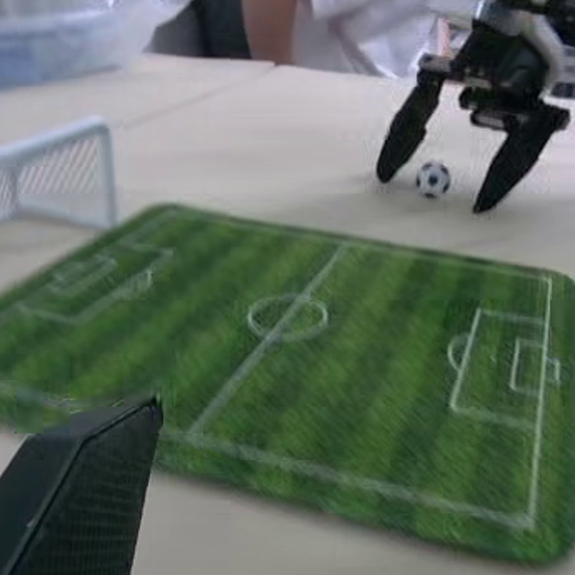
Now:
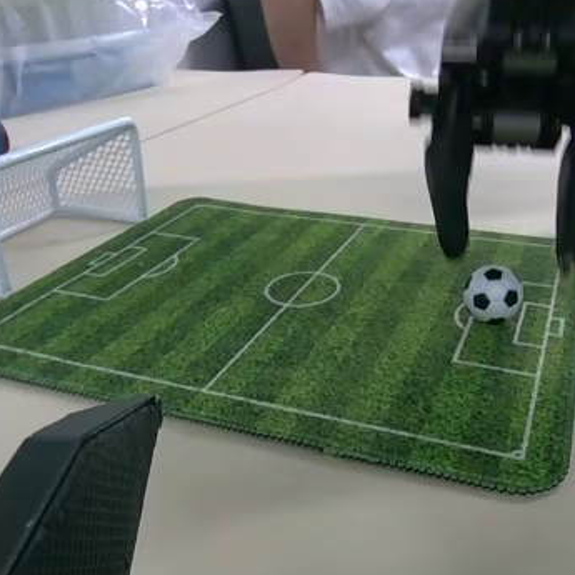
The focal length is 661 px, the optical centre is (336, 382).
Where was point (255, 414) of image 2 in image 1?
[246, 465]
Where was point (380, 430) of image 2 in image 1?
[382, 488]
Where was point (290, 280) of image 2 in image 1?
[274, 306]
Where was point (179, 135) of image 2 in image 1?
[146, 129]
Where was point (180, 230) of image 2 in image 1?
[153, 242]
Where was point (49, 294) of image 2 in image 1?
[10, 310]
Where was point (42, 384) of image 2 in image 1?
[6, 420]
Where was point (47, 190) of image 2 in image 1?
[7, 187]
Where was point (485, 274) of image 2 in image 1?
moved
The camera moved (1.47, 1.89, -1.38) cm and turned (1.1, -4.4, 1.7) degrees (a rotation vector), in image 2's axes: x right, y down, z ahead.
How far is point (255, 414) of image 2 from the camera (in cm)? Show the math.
In image 1: (246, 465)
Lens distortion: small
With the camera's turn undone = (246, 465) rotated by (-1.1, 4.4, -1.7) degrees = (300, 479)
Shift in y = 479 − 414 = 65 px
Pixels from centre = 479 − 382 = 97 px
Depth = (focal length × move down − pixels from centre × move ahead) ÷ shift = (661 × 1.89 − 97 × (-1.38)) ÷ 65 = (1249.29 − (-133.86)) ÷ 65 = 1383.15 ÷ 65 = 21.3 cm
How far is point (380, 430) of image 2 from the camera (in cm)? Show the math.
In image 1: (382, 488)
Lens distortion: small
With the camera's turn undone = (382, 488) rotated by (-1.1, 4.4, -1.7) degrees = (437, 500)
Shift in y = 500 − 430 = 70 px
Pixels from centre = 500 − 382 = 118 px
Depth = (focal length × move down − pixels from centre × move ahead) ÷ shift = (661 × 1.89 − 118 × (-1.38)) ÷ 70 = (1249.29 − (-162.84)) ÷ 70 = 1412.13 ÷ 70 = 20.2 cm
